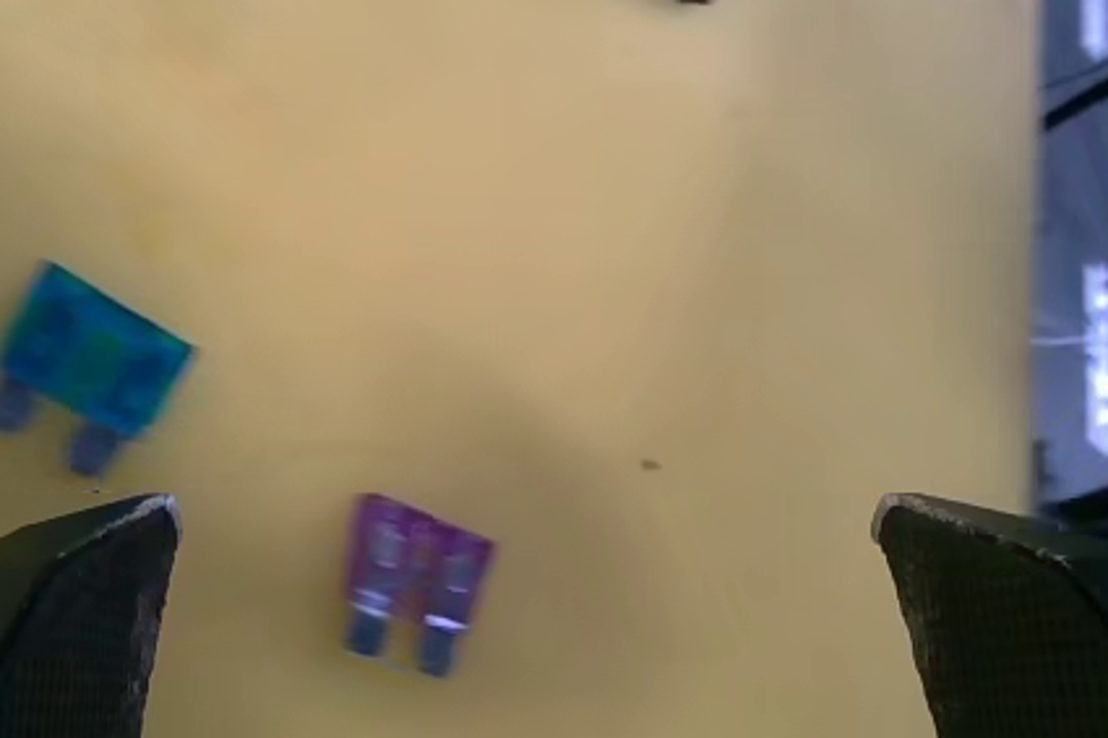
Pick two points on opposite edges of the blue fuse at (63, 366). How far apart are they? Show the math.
Actual span ≈ 1.8 cm
Edge pixels: (3, 333), (158, 419)
Span in the image = √((158 − 3)² + (419 − 333)²) = 177 px
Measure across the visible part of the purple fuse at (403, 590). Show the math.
Actual span ≈ 1.8 cm
Edge pixels: (381, 654), (431, 514)
Span in the image = √((431 − 381)² + (654 − 514)²) = 149 px
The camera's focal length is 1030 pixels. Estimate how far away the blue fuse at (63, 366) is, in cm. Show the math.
Distance from the camera = focal length × actual span / span in the image = 1030 × 1.8 / 177 = 10.5 cm
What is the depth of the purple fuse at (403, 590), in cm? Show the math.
Distance from the camera = focal length × actual span / span in the image = 1030 × 1.8 / 149 = 12.4 cm
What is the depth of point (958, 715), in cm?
8.7
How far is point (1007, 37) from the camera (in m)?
0.275
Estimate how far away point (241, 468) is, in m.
0.117
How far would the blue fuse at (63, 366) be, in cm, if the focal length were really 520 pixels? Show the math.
Distance from the camera = focal length × actual span / span in the image = 520 × 1.8 / 177 = 5.3 cm
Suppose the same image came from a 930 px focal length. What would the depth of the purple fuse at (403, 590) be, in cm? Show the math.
Distance from the camera = focal length × actual span / span in the image = 930 × 1.8 / 149 = 11.2 cm
